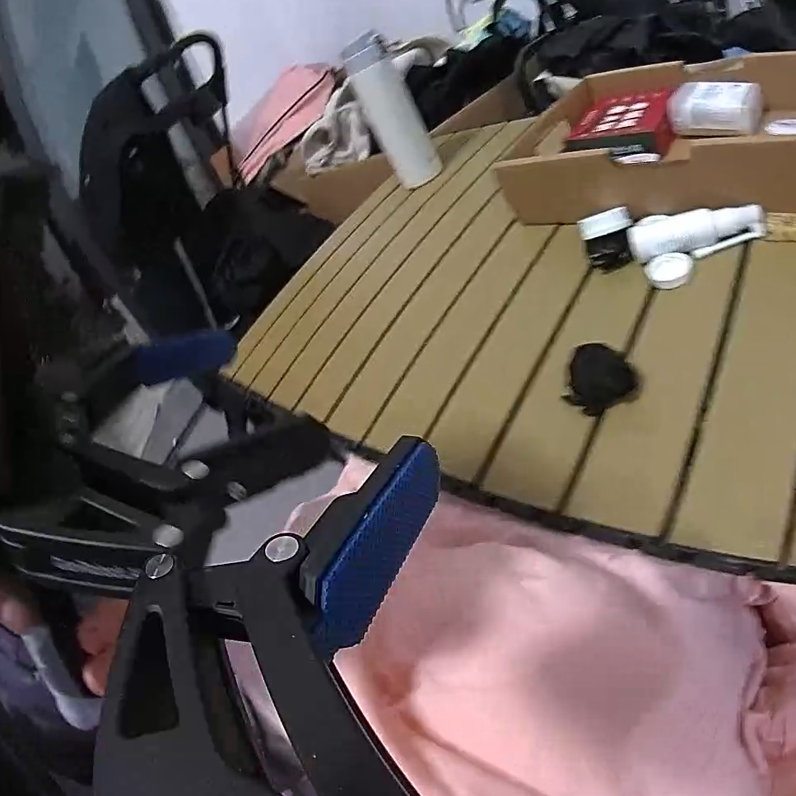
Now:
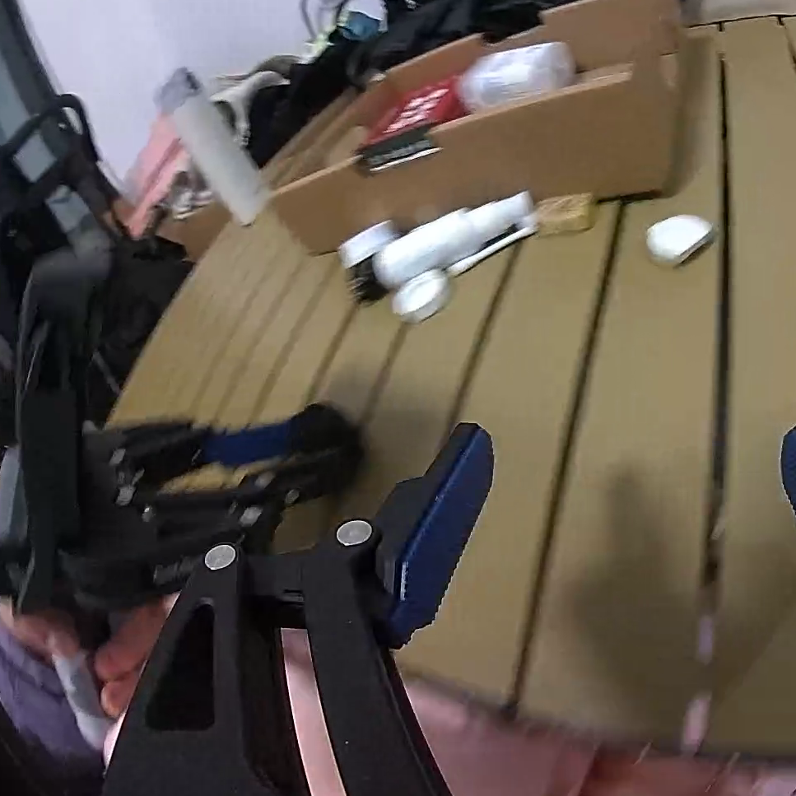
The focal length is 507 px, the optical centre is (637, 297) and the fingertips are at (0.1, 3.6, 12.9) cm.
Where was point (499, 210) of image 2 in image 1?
[736, 214]
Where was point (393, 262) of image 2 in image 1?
[641, 240]
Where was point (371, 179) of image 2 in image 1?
[615, 171]
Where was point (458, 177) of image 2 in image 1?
[690, 183]
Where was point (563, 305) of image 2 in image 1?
[795, 292]
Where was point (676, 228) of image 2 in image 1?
out of view
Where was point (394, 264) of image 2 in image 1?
[643, 242]
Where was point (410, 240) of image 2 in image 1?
[656, 226]
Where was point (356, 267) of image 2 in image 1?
[594, 239]
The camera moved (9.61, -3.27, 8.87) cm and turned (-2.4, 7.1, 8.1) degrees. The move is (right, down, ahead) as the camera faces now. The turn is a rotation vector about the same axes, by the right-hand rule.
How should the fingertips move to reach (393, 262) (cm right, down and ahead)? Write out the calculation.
In image 1: (641, 240)
Lens distortion: too large to triangulate
Estimated depth ≈ 27.1 cm
Right of the camera ≈ -14.3 cm
Down from the camera ≈ -2.1 cm
From the fingertips = (right, down, depth) − fingertips = (-14.3, -2.1, 27.1) − (0.1, 3.6, 12.9) = (-14.4, -5.7, 14.2) cm
Between the fingers? no
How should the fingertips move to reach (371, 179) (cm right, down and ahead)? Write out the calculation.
In image 1: (615, 171)
Lens distortion: too large to triangulate
Estimated depth ≈ 29.0 cm
Right of the camera ≈ -17.2 cm
Down from the camera ≈ -7.6 cm
From the fingertips = (right, down, depth) − fingertips = (-17.2, -7.6, 29.0) − (0.1, 3.6, 12.9) = (-17.3, -11.2, 16.1) cm
Between the fingers? no
